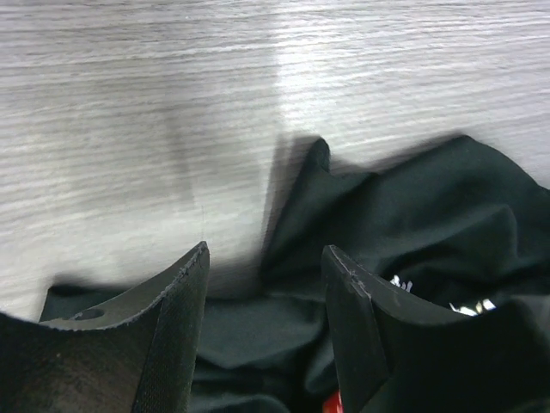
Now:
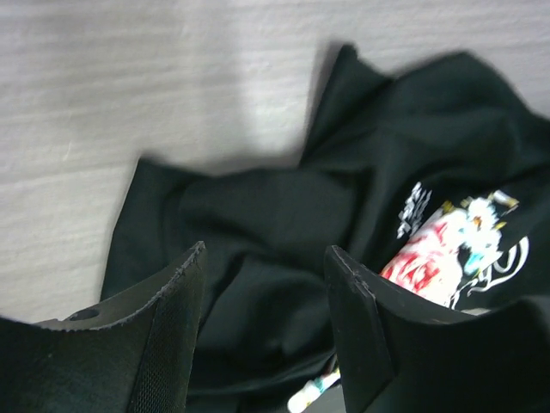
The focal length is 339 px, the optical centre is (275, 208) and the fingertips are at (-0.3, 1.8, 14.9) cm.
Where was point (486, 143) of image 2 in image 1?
[480, 237]
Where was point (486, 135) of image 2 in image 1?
[481, 230]
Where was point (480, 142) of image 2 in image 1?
[473, 236]
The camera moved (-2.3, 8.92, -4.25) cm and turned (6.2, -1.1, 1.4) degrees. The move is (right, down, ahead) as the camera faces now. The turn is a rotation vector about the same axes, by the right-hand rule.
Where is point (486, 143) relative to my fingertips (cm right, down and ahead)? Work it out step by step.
Match in image 1: (480, 237)
Lens distortion: small
With the camera's turn undone = (480, 237) rotated by (-6.2, 1.1, -1.4) degrees = (493, 270)
Parallax in y = 270 - 143 = 127 px
Pixels from centre = 270 - 208 = 62 px
Depth = (focal length * move down - pixels from centre * move ahead) / parallax = (339 * 8.92 - 62 * (-4.25)) / 127 = (3023.88 - (-263.5)) / 127 = 3287.38 / 127 = 25.9 cm
Right of the camera ≈ 16.4 cm
Down from the camera ≈ -5.0 cm
From the fingertips = (right, down, depth) - fingertips = (16.4, -5.0, 25.9) - (-0.3, 1.8, 14.9) = (16.7, -6.8, 11.0) cm
Between the fingers? no
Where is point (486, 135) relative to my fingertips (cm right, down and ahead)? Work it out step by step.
Match in image 1: (481, 230)
Lens distortion: small
With the camera's turn undone = (481, 230) rotated by (-6.2, 1.1, -1.4) degrees = (494, 262)
Parallax in y = 262 - 135 = 127 px
Pixels from centre = 262 - 208 = 54 px
Depth = (focal length * move down - pixels from centre * move ahead) / parallax = (339 * 8.92 - 54 * (-4.25)) / 127 = (3023.88 - (-229.5)) / 127 = 3253.38 / 127 = 25.6 cm
Right of the camera ≈ 16.2 cm
Down from the camera ≈ -5.6 cm
From the fingertips = (right, down, depth) - fingertips = (16.2, -5.6, 25.6) - (-0.3, 1.8, 14.9) = (16.5, -7.4, 10.7) cm
Between the fingers? no
